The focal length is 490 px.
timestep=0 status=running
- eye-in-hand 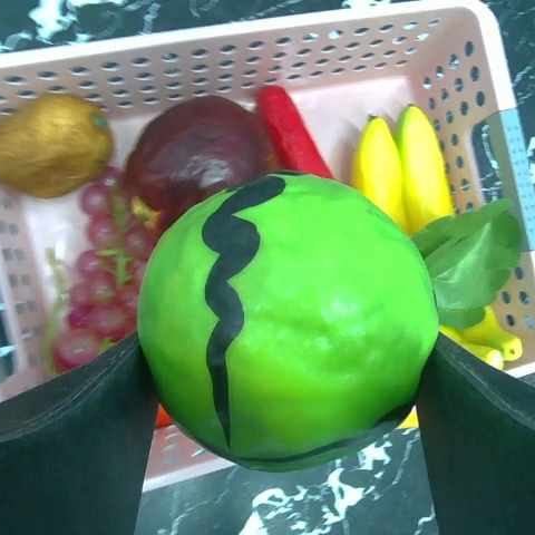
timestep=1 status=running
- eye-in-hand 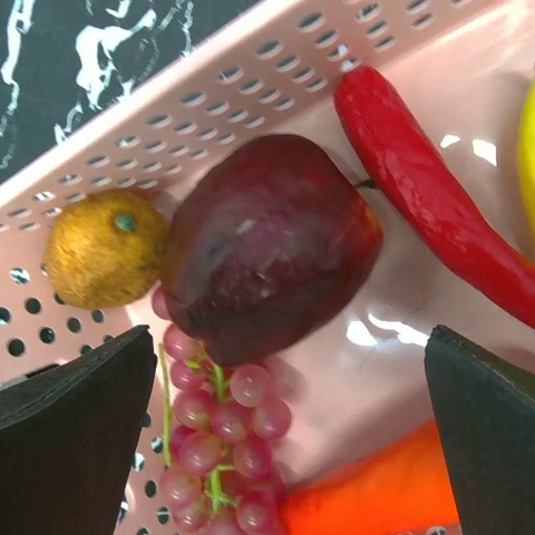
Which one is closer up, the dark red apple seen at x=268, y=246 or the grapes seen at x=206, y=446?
The dark red apple.
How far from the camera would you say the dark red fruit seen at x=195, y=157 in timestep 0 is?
Approx. 24.0cm.
